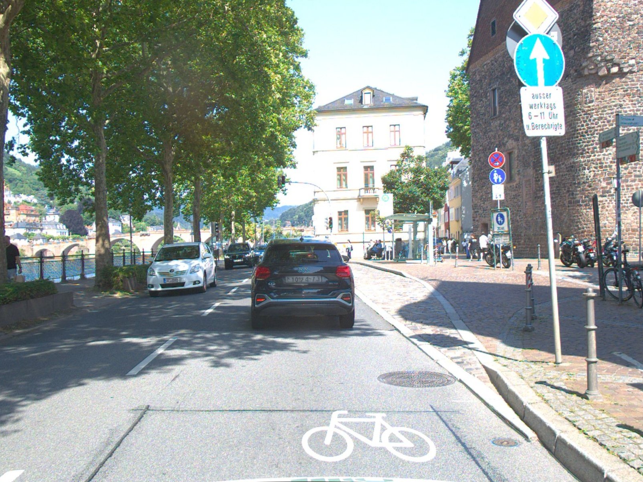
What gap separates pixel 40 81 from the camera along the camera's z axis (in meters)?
20.0

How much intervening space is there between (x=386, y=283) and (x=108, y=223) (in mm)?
10211

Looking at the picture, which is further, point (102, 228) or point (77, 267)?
point (77, 267)

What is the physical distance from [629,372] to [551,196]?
35539mm

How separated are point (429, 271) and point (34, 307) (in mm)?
14058

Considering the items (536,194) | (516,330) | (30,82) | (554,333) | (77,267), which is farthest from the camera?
(536,194)

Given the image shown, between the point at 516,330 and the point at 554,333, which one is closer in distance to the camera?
the point at 554,333

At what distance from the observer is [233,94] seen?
27.2 meters

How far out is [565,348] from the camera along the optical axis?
7964 millimetres

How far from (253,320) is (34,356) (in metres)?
4.17

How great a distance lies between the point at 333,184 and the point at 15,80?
4806 cm

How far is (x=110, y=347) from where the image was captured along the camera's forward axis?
9755 millimetres

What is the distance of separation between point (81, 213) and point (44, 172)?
3.45 m

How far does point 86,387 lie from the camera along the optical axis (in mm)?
6889

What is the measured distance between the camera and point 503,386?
6521 millimetres

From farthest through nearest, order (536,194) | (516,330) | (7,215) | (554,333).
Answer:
(536,194), (7,215), (516,330), (554,333)

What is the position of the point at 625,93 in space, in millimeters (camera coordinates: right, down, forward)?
(16243, -7514, 34955)

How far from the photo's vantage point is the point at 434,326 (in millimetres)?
10705

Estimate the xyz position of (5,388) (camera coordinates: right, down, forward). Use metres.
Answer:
(-3.53, 1.57, 7.18)

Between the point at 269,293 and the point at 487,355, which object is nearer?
the point at 487,355

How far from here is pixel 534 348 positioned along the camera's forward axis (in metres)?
8.35

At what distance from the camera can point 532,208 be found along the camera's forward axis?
42075 mm

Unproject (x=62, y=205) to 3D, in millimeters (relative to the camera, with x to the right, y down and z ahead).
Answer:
(-14209, -1839, 35372)
